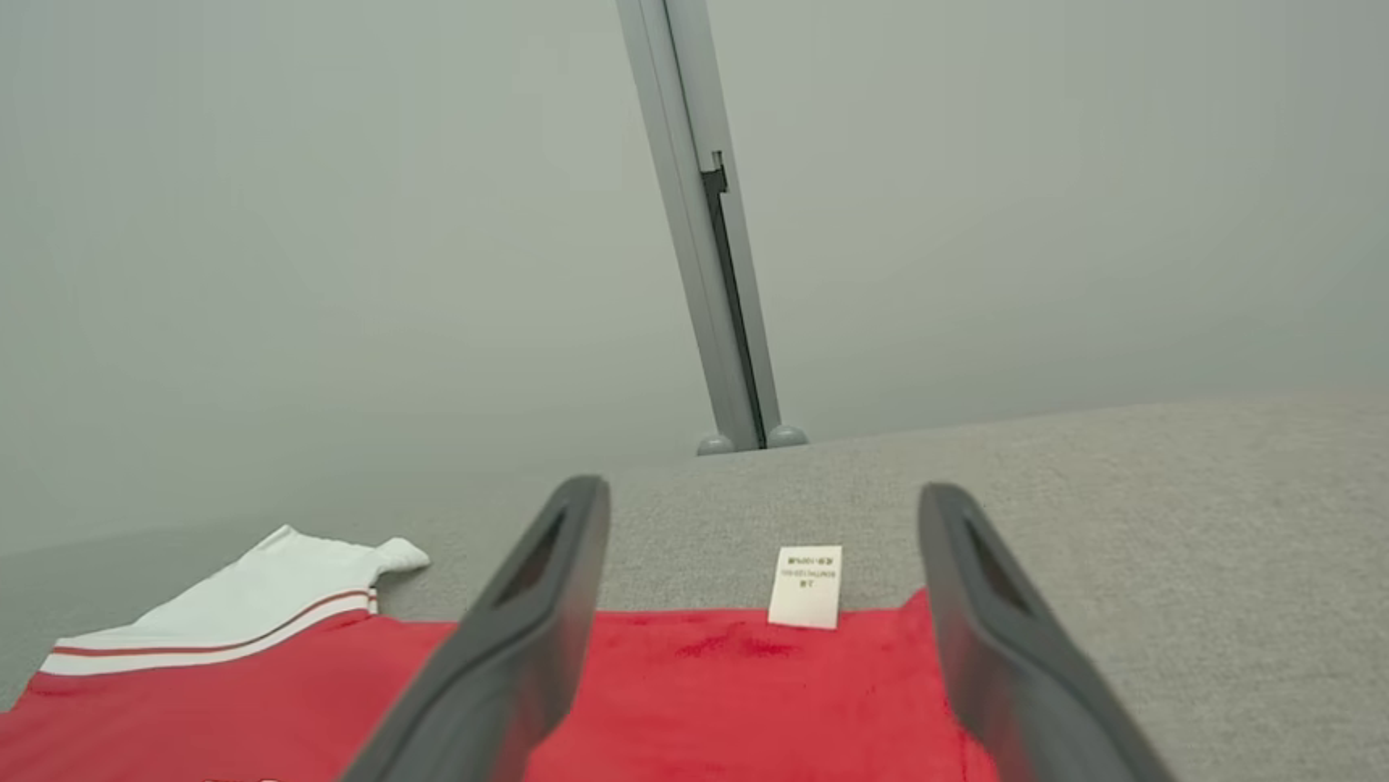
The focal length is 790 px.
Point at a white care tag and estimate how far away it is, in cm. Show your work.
Position in the image: (809, 563)
Edges: (802, 625), (809, 546)
Apparent size = sqrt((809 - 802)^2 + (625 - 546)^2) = 79 px
Physical size ≈ 3.0 cm
Depth = focal length * physical size / apparent size = 790 * 3.0 / 79 = 30.0 cm
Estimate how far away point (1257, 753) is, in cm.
22.3
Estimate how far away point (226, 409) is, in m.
0.821
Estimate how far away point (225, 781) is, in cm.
27.7
